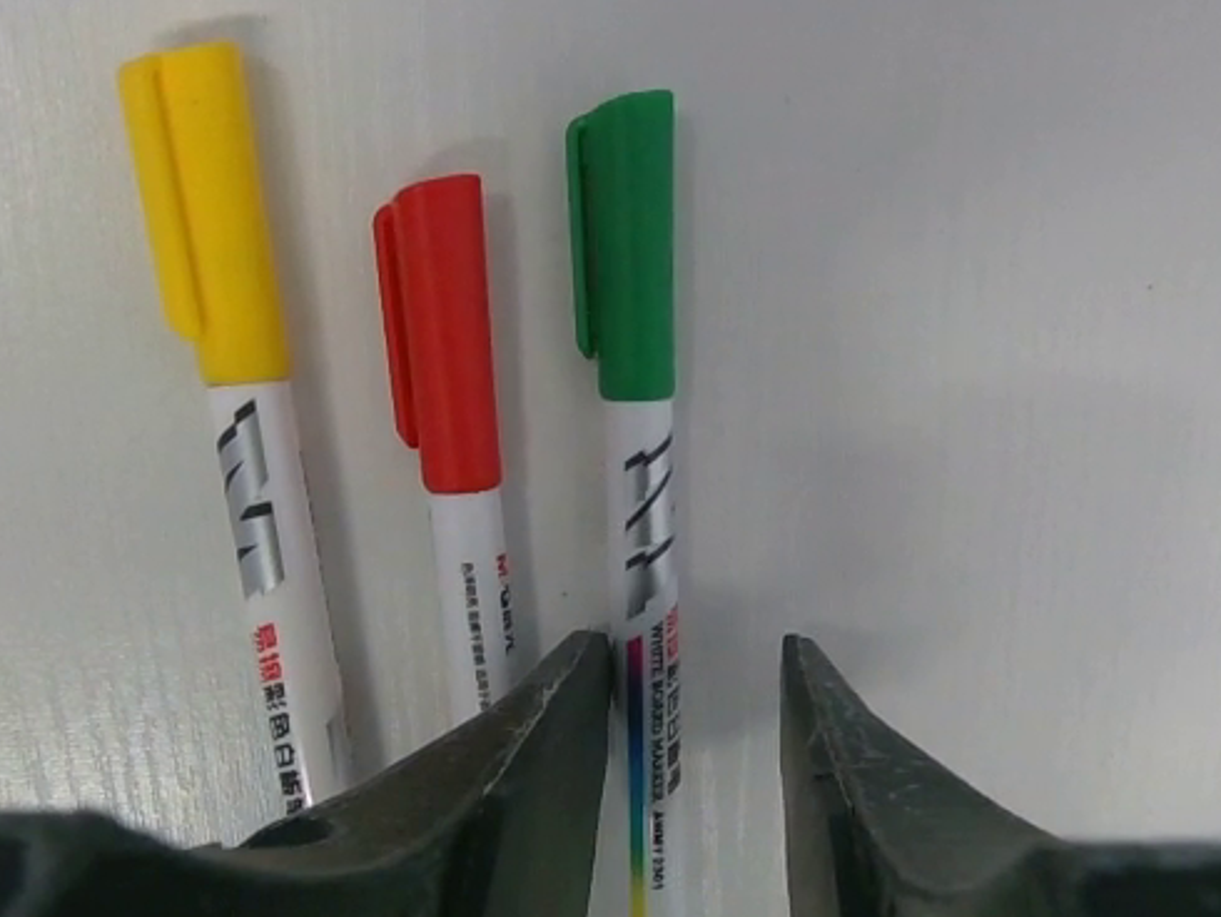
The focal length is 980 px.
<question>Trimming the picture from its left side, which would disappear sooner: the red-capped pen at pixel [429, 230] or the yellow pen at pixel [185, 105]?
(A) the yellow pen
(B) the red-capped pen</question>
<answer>(A)</answer>
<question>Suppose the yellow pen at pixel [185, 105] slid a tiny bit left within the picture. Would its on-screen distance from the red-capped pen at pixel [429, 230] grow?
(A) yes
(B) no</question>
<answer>(A)</answer>
